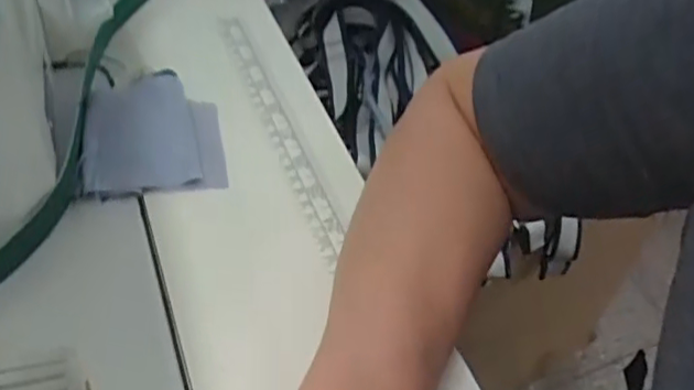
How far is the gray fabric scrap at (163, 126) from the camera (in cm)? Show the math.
Endpoints: (84, 135), (220, 136)
Real size ≈ 7.9 cm
Size in the image = √((220 − 84)² + (136 − 135)²) = 136 px
Focal length ≈ 700 px
Distance = focal length × real size / size in the image = 700 × 7.9 / 136 = 40.7 cm
